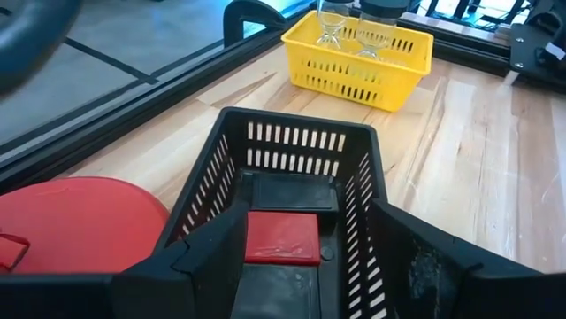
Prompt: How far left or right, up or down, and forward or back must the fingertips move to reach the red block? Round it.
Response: left: 1 cm; down: 5 cm; forward: 5 cm

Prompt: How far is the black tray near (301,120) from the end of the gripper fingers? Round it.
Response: 11 cm

